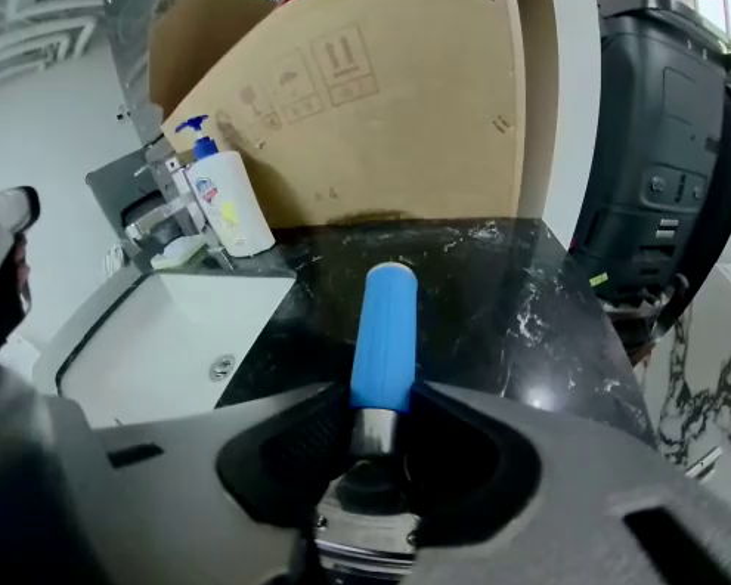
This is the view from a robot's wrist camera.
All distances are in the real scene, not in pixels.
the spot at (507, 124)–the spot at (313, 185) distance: 24.1 cm.
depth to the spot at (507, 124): 16.0 cm.
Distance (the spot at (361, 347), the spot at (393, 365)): 1.9 cm.
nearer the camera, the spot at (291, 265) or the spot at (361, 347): The spot at (361, 347).
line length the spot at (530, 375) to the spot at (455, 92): 24.4 cm.
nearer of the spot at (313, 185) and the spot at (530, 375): The spot at (530, 375).
